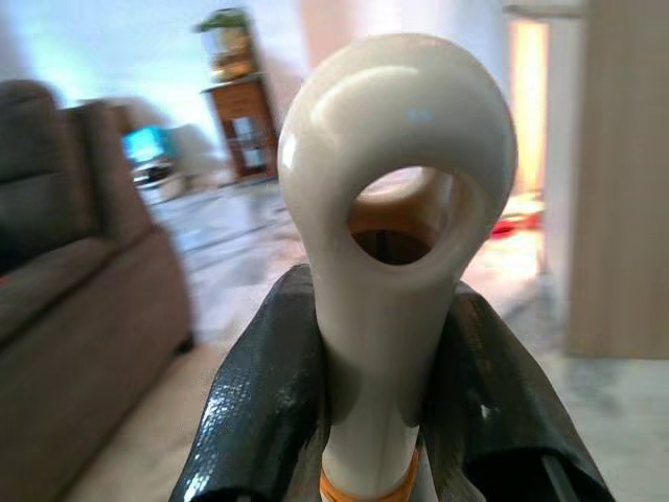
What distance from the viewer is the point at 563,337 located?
1.03 metres

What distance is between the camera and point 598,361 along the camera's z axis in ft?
3.33

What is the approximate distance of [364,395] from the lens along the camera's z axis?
7.1 cm

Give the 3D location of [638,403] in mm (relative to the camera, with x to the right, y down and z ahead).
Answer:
(638, 326, 888)

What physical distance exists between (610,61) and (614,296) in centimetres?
48.6

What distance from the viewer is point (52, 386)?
35.07 inches

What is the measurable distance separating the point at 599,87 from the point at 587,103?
0.104 ft

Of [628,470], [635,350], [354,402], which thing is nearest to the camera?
[354,402]

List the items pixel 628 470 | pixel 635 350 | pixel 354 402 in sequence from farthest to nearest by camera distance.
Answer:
pixel 635 350, pixel 628 470, pixel 354 402

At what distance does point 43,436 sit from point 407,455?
1055 mm

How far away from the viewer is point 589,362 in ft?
3.34

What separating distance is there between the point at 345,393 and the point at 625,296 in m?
1.06

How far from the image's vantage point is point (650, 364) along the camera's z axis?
972 millimetres

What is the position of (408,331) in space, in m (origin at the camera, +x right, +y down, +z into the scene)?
(0.011, 0.012, 0.063)

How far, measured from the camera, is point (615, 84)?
30.89 inches

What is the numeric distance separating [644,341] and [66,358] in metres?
1.29

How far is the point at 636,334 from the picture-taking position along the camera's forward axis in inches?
37.66

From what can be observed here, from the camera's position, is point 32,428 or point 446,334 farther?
point 32,428

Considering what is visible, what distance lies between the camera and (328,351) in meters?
0.07

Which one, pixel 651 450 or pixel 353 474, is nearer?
pixel 353 474

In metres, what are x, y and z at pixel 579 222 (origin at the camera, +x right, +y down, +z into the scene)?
(0.508, -0.054, 0.880)

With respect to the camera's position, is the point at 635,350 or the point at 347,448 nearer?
the point at 347,448

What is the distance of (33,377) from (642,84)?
4.262 ft
